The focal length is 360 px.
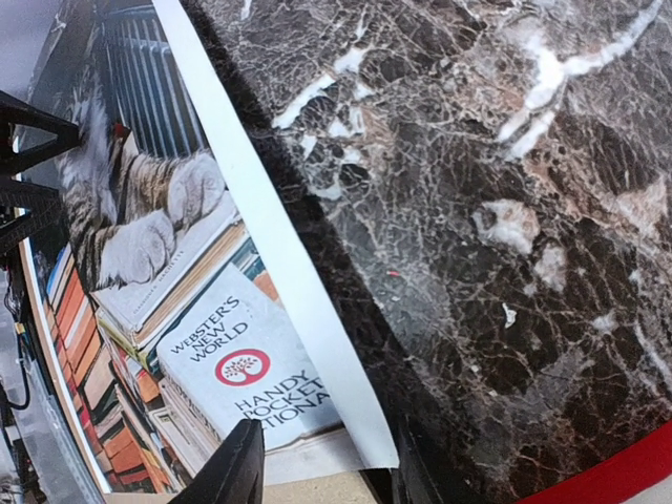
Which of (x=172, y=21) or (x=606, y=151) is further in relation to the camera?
(x=172, y=21)

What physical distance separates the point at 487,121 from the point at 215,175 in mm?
88

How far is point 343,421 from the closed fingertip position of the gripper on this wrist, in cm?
0.6

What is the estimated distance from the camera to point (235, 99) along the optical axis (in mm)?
123

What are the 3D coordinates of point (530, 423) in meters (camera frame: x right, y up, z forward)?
(0.054, -0.045, 0.077)

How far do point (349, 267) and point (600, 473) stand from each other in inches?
3.73

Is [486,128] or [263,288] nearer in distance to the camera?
[486,128]

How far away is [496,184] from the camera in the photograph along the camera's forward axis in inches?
3.19

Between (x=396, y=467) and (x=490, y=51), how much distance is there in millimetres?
117

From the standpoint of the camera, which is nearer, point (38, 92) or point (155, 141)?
point (155, 141)

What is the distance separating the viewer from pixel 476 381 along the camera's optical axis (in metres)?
0.085

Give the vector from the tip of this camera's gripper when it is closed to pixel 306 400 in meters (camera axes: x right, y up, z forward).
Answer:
(-0.007, 0.007, 0.010)

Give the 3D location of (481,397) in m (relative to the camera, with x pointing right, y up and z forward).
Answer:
(0.041, -0.038, 0.084)

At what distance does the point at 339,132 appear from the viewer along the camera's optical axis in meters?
0.103

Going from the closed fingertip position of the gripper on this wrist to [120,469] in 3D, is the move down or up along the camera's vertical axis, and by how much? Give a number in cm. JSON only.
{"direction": "down", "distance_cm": 10.2}

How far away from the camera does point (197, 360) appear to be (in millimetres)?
130

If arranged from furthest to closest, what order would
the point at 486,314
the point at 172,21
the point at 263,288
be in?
the point at 172,21 > the point at 263,288 > the point at 486,314

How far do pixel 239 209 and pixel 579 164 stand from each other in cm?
9.7

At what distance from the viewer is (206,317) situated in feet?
0.411

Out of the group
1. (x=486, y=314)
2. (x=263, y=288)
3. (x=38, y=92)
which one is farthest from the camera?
(x=38, y=92)

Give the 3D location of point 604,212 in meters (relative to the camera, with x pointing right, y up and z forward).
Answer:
(0.066, 0.010, 0.067)

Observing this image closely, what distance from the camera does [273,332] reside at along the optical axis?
109 millimetres

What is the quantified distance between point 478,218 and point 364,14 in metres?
0.072

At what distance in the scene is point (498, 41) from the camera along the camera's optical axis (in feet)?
0.252

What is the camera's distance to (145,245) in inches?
5.79

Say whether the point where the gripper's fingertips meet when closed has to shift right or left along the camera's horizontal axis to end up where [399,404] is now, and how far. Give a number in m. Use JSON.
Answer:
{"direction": "right", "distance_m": 0.021}

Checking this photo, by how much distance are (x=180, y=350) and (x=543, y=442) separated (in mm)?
134
